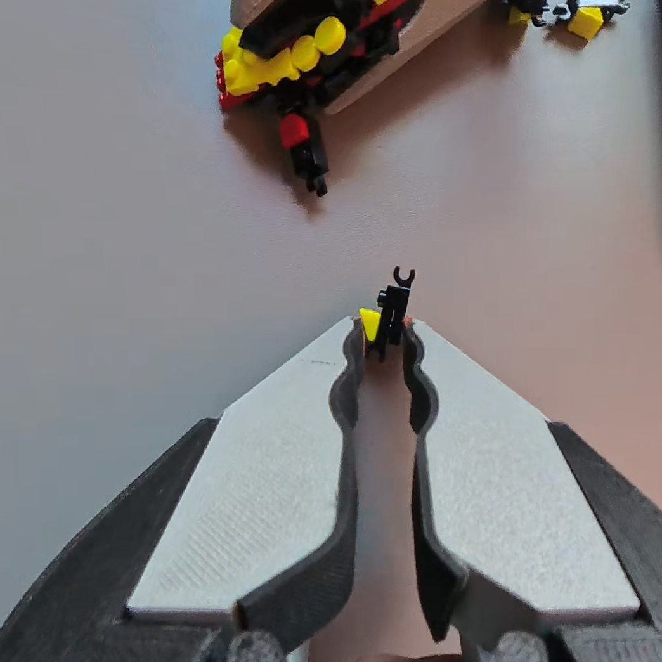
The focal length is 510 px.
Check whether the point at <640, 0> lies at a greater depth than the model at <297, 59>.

Yes.

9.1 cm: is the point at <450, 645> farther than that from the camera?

Yes.

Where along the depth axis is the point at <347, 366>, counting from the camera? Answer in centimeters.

About 11.1 cm.

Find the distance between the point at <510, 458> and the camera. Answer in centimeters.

Close to 8.3 cm.

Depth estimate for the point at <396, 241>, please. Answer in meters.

Roughly 0.161 m.

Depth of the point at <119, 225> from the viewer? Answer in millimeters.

The point at <119, 225> sits about 158 mm away.

